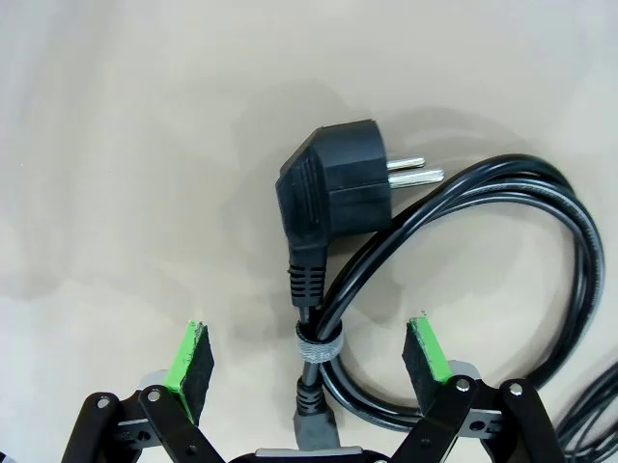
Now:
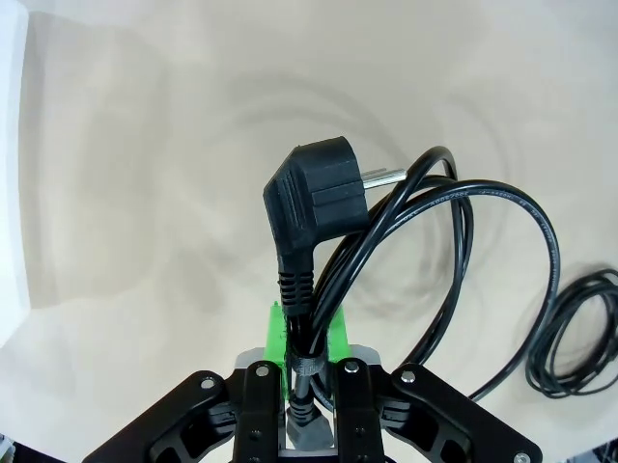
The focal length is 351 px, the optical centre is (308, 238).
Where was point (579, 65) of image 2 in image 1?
out of view
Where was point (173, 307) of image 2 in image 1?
[97, 334]
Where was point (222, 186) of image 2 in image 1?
[174, 167]
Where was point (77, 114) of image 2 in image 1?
out of view
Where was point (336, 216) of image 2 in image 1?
moved
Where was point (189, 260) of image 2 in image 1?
[118, 276]
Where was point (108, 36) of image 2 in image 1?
out of view
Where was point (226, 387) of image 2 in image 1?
on the gripper
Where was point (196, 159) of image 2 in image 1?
[137, 116]
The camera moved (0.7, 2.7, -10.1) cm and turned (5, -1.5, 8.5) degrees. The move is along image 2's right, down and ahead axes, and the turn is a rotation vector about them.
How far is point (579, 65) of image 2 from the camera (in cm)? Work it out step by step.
Same point in image 1: out of view, so can't triangulate
Depth ≈ 20.7 cm
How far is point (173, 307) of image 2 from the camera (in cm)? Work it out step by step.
Same point in image 1: (97, 334)
Lens distortion: too large to triangulate
Depth ≈ 25.7 cm
